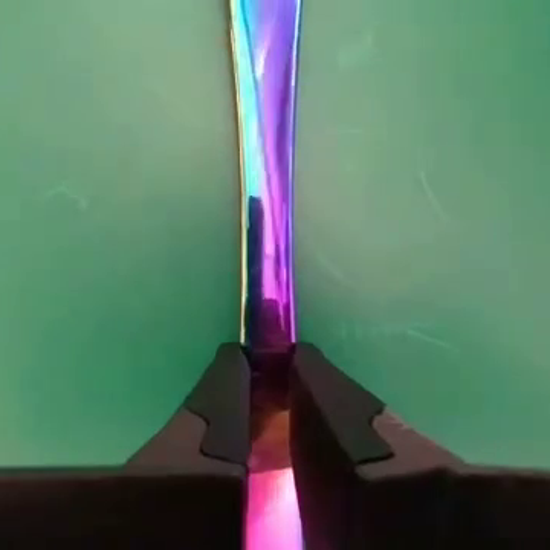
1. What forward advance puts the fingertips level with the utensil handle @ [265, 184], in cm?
0.8
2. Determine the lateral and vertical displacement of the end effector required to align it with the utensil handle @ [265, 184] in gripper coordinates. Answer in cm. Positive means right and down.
-0.1, -3.8
